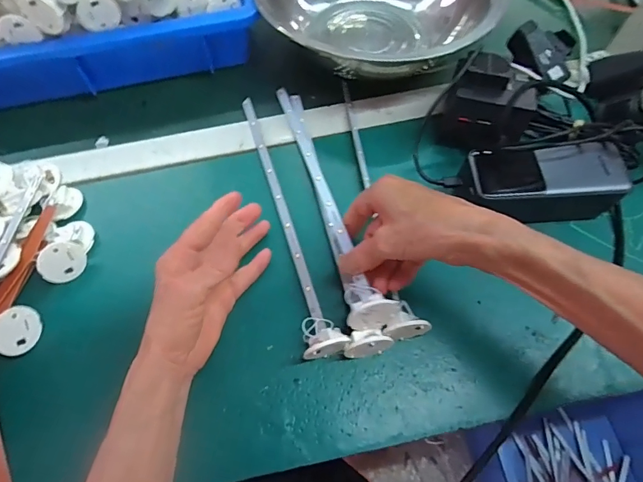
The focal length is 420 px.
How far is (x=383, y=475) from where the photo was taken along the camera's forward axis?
0.99m

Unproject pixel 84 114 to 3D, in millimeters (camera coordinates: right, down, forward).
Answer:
(-282, -152, 486)

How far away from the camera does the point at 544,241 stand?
261mm

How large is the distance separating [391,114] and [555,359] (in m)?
0.28

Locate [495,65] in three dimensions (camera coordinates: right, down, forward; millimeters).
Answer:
(166, -169, 419)

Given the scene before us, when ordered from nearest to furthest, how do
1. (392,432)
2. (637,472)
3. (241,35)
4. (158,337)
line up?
(158,337)
(392,432)
(241,35)
(637,472)

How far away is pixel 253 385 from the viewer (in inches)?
13.46

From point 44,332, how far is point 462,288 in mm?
371

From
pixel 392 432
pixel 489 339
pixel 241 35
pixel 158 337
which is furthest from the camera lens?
pixel 241 35

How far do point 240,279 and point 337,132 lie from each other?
0.19 metres

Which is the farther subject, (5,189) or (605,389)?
(5,189)

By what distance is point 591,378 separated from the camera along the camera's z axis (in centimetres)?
35.2

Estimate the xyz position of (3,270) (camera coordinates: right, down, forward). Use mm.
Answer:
(-273, 26, 344)

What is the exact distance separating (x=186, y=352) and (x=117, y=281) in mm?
148

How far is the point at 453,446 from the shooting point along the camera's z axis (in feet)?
3.28

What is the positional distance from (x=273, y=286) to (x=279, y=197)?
0.292 feet

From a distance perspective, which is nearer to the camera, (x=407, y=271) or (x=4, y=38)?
(x=407, y=271)

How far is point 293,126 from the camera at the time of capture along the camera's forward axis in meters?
0.46

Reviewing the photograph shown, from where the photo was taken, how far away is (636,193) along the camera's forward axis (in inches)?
16.98

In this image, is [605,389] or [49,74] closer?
[605,389]

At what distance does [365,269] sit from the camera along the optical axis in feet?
1.11

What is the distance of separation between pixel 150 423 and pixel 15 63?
38.4 centimetres

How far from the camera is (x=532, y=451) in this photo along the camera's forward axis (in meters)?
1.01
